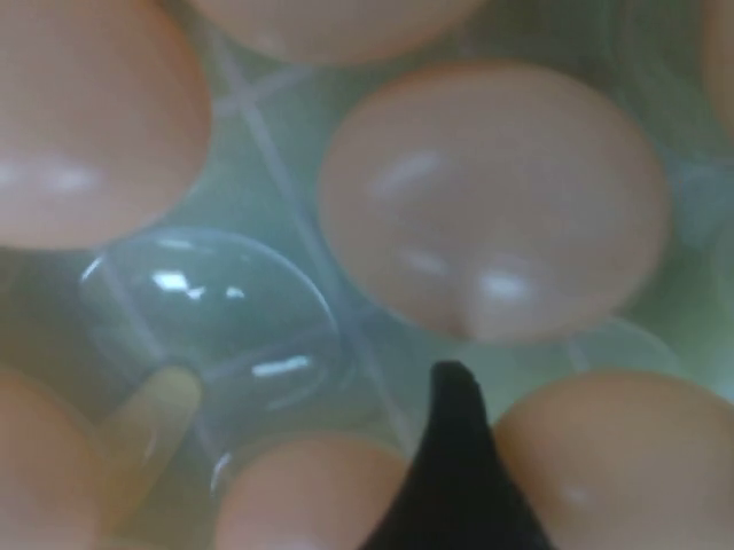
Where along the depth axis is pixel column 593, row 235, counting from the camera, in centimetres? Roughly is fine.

12 centimetres

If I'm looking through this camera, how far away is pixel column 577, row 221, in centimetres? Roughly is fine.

12 centimetres

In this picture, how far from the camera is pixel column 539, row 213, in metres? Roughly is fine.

0.12 metres

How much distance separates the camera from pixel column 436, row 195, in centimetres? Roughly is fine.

12 centimetres

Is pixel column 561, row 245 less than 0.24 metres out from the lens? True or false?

true

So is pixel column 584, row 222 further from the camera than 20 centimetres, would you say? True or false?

false

